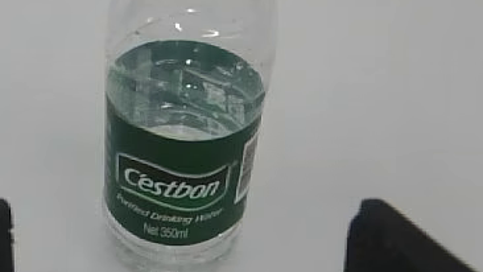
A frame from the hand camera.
> What is the separation between the fingertips and the bottle @ (x=193, y=12)?
About 9.9 centimeters.
